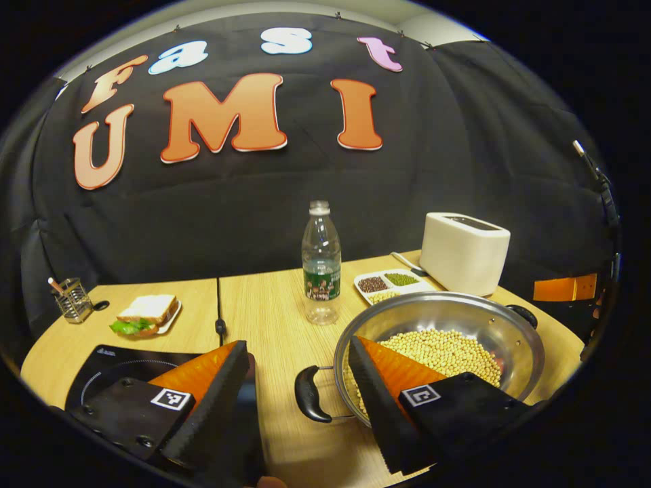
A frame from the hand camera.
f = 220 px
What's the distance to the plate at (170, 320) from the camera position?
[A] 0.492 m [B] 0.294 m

[B] 0.294 m

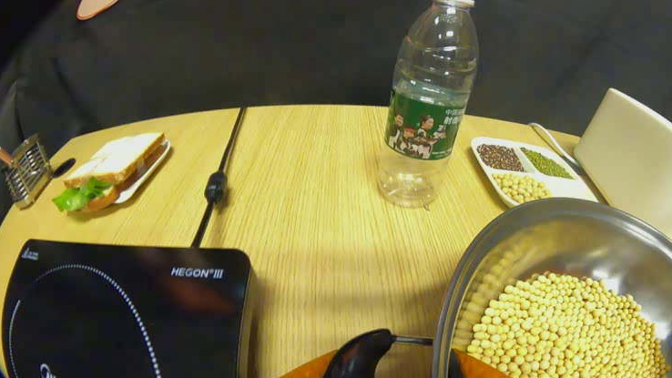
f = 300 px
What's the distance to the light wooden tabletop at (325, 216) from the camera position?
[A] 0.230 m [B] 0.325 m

[A] 0.230 m

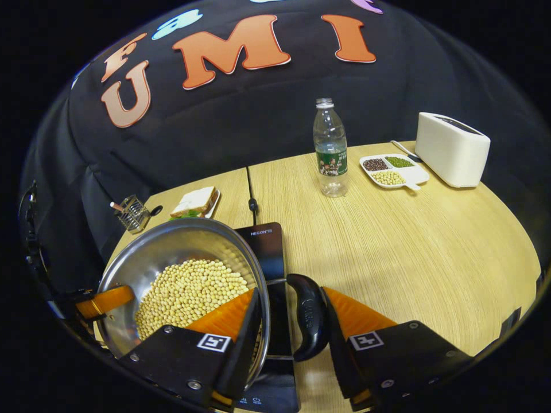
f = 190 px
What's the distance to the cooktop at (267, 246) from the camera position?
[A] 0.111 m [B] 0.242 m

[B] 0.242 m

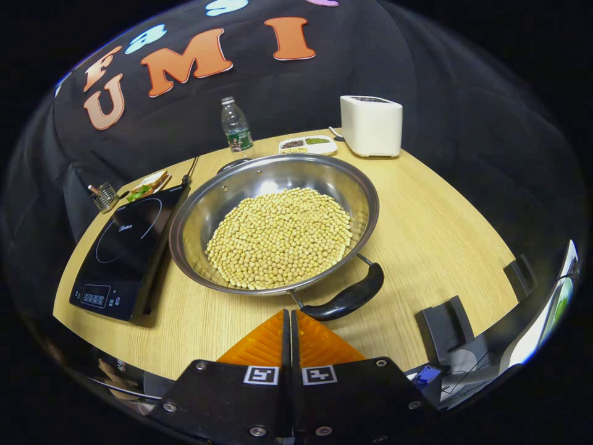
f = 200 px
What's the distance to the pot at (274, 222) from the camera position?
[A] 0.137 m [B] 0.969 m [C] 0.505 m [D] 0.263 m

[D] 0.263 m

